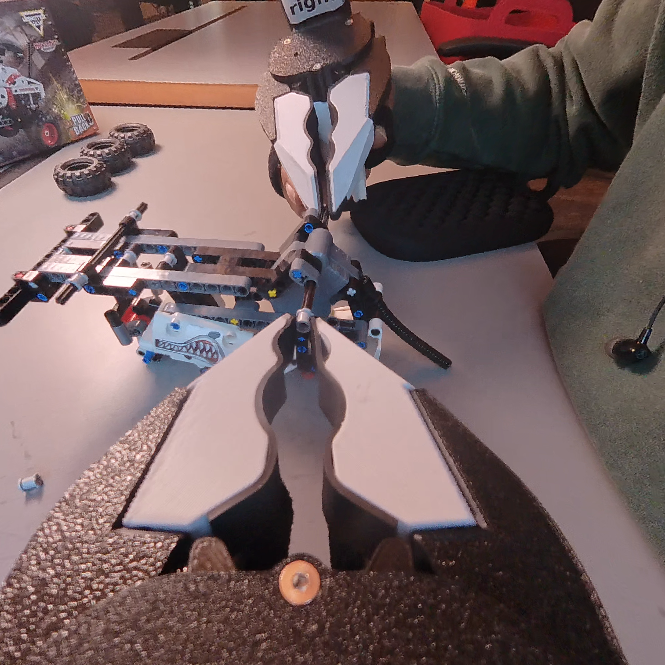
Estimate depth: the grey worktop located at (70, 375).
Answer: 22.1 centimetres from the camera.
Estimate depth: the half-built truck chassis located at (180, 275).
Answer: 18.6 centimetres from the camera.
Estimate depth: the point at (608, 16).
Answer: 30.9 centimetres from the camera.
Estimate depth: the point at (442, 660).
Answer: 4.3 centimetres from the camera.
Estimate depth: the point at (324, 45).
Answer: 25.4 centimetres from the camera.
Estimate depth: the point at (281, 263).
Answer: 17.8 centimetres from the camera.
